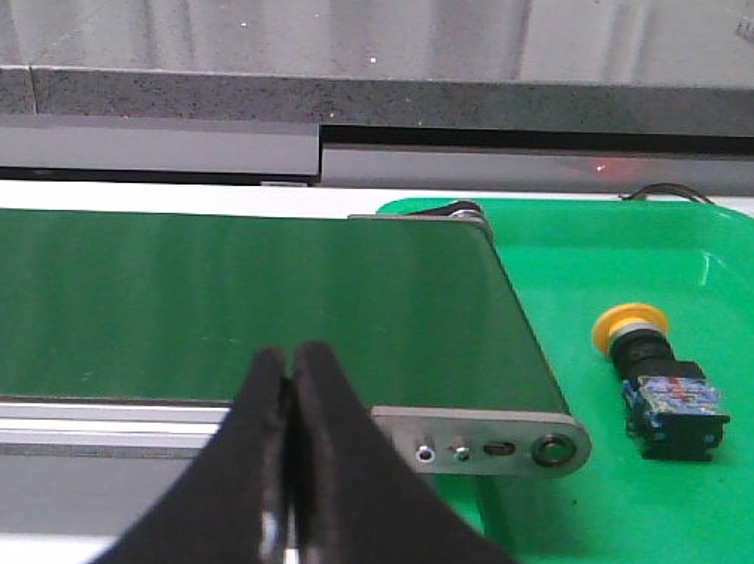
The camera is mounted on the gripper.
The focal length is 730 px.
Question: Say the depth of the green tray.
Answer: Roughly 49.8 cm.

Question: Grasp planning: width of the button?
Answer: Approximately 3.8 cm.

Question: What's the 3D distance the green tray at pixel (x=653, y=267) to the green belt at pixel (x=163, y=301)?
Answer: They're about 34.6 cm apart.

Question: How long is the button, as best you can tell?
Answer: My estimate is 8.2 cm.

